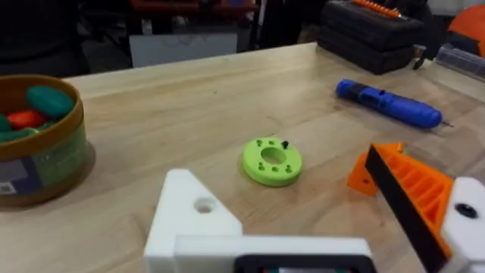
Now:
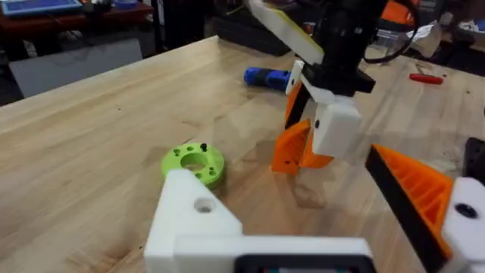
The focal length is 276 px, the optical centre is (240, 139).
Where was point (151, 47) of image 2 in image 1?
[245, 43]
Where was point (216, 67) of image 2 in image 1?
[310, 73]
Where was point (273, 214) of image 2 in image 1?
[341, 227]
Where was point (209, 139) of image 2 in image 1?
[291, 139]
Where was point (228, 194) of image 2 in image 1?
[300, 194]
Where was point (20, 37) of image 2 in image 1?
[141, 16]
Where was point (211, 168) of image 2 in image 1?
[288, 166]
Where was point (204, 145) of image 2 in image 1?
[285, 143]
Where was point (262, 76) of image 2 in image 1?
[356, 91]
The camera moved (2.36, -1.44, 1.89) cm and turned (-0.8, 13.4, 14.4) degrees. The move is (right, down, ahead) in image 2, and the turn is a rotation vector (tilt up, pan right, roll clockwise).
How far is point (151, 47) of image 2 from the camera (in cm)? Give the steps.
In image 1: (245, 43)
Lens distortion: small
With the camera's turn undone = (245, 43) rotated by (0.8, -13.4, -14.4) degrees = (154, 45)
Parallax in x = 154 - 151 = 3 px, too small to triangulate
Estimated depth ~ 254.7 cm
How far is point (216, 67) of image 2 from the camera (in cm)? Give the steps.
In image 1: (310, 73)
Lens distortion: small
With the camera's turn undone = (310, 73) rotated by (0.8, -13.4, -14.4) degrees = (226, 63)
Parallax in x = 226 - 216 = 10 px
Pixels from centre = 226 - 240 = -14 px
Depth = (focal length * move right - pixels from centre * move ahead) / parallax = (276 * 2.36 - (-14) * 1.89) / 10 = (651.36 - (-26.46)) / 10 = 677.82 / 10 = 67.8 cm
